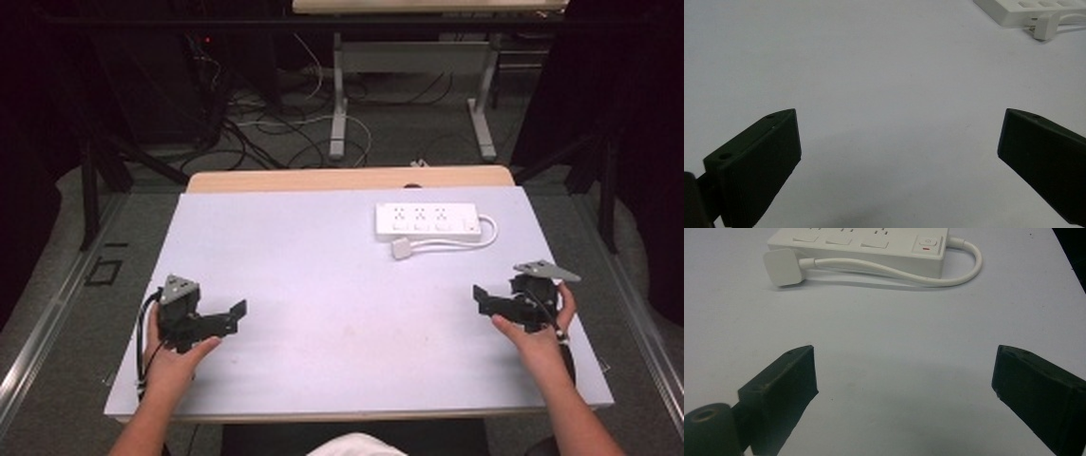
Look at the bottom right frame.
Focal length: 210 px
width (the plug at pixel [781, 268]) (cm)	3.6
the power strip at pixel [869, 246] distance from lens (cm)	22.8
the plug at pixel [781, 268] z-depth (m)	0.219
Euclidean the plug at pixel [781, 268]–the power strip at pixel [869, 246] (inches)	3.9
